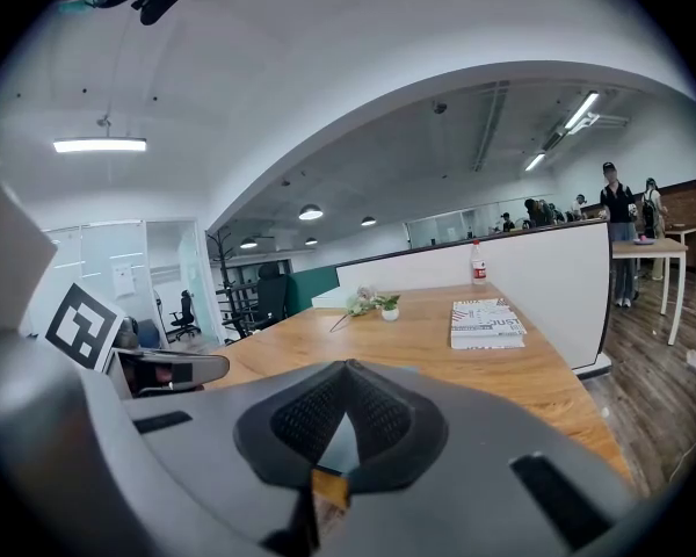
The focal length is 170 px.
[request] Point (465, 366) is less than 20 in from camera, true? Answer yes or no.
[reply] yes
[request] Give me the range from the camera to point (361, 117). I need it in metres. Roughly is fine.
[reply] approx. 1.11 m
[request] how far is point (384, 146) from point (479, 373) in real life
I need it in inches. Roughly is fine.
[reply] approx. 160 in
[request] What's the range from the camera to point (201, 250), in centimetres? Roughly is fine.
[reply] approx. 255 cm
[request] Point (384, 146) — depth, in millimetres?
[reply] approx. 3083 mm
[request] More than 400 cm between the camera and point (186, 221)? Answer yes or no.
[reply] no
